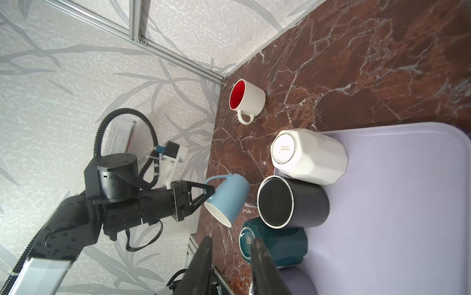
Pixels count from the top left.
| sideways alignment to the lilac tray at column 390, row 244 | right 213 millimeters |
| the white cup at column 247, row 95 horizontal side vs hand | right |
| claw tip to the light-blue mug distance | 289 millimeters |
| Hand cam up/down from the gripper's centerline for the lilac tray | down |
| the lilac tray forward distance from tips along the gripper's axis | 78 millimeters |
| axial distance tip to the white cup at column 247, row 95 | 407 millimeters |
